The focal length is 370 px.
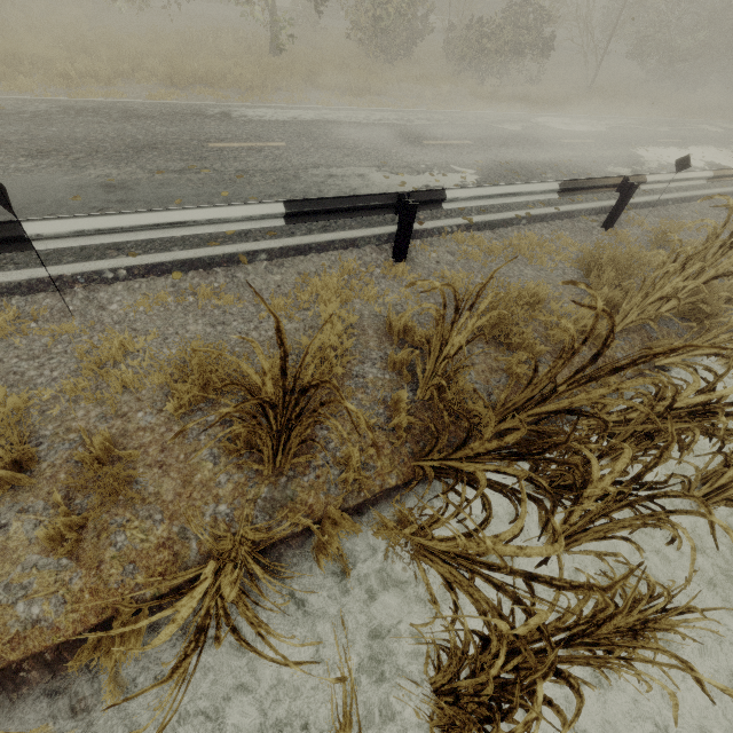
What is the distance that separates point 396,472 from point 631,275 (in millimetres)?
5253

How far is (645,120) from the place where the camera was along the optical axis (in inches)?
638

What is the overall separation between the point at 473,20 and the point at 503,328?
21.0 metres

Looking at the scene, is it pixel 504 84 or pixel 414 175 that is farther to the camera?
pixel 504 84

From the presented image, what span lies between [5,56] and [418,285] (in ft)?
41.8

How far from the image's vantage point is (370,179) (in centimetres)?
709

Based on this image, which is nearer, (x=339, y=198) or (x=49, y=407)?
(x=49, y=407)

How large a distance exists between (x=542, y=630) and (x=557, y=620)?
0.66 feet

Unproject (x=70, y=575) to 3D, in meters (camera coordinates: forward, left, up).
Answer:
(2.43, 1.96, -1.38)

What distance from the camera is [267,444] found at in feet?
7.88

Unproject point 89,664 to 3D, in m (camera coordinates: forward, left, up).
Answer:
(2.31, 1.75, -1.88)

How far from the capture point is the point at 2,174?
5.29 metres

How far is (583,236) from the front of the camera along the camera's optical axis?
7.16 metres

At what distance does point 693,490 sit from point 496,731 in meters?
3.49

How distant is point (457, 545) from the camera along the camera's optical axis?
6.93 ft

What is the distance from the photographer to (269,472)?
303 cm

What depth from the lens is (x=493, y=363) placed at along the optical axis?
431cm

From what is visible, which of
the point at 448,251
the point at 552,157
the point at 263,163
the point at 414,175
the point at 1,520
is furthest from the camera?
the point at 552,157

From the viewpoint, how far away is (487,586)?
3.14 metres

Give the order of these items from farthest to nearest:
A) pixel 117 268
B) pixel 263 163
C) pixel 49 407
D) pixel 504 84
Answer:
pixel 504 84 → pixel 263 163 → pixel 117 268 → pixel 49 407

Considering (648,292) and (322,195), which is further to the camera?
(322,195)

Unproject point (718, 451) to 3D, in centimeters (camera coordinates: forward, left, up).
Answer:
(326, -313, -76)

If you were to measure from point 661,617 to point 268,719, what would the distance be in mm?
2505
